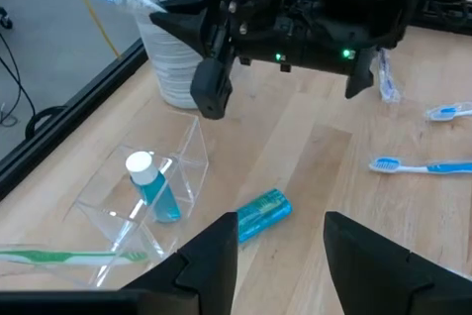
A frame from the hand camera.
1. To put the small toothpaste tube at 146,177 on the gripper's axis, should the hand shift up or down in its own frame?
Down
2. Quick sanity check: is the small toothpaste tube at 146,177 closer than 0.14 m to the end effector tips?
No
